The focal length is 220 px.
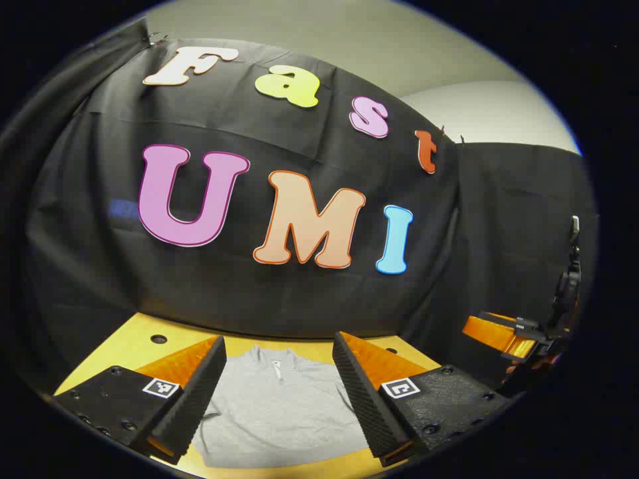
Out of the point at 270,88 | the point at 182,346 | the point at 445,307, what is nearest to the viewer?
the point at 182,346

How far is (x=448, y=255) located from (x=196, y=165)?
1047mm

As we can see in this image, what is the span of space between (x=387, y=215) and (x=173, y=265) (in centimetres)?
73.8

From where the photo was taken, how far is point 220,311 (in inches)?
23.25

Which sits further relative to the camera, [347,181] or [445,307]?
[445,307]

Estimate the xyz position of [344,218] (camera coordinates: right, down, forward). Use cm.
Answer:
(8.2, -7.7, 68.5)

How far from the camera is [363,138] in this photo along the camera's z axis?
69.7 cm

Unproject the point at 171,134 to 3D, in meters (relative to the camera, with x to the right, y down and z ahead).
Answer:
(-0.422, -0.370, 0.448)

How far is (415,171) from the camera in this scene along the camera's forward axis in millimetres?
776

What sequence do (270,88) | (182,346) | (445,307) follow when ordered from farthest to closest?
(445,307) > (270,88) > (182,346)

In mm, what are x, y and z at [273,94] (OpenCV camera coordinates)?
(-125, -553, 546)

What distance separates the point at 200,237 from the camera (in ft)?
1.760

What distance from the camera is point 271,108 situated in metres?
0.553

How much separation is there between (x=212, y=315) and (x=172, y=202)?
425 mm

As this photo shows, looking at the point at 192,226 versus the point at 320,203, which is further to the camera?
the point at 320,203

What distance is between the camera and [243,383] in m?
0.377

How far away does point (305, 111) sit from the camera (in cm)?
59.6

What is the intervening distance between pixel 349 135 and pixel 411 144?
310mm

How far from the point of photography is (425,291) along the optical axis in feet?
2.783

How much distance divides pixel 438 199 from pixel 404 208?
0.704ft

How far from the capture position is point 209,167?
1.674ft

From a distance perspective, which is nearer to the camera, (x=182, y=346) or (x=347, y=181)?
(x=182, y=346)

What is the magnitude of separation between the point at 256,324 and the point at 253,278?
19.0 cm
